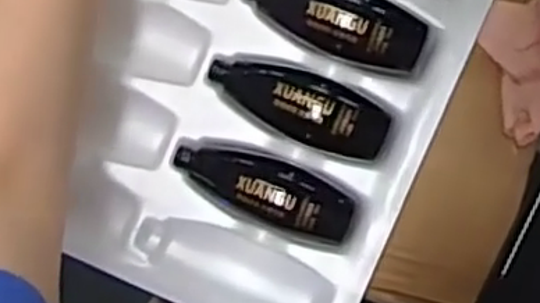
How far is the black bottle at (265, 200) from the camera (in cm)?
46.5
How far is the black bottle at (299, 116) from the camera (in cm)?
45.8
